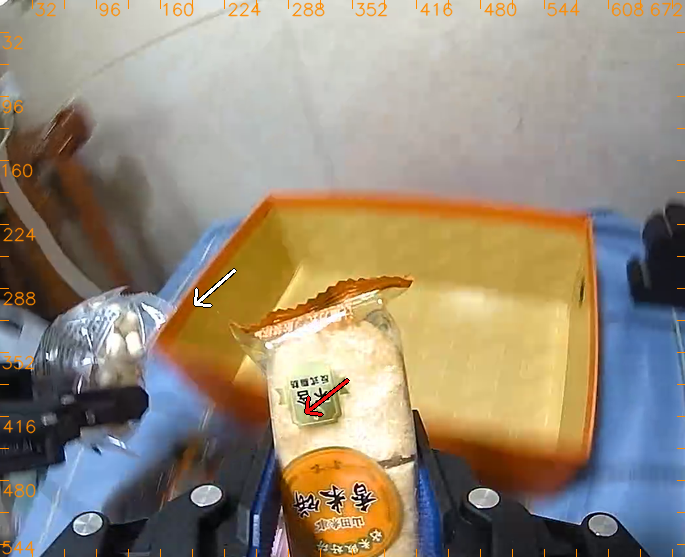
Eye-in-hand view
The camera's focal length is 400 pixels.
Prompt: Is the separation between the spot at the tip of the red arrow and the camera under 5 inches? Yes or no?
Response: yes

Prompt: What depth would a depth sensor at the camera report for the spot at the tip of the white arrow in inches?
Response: 14.2 inches

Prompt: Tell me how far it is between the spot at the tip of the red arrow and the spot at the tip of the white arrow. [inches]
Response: 11.8 inches

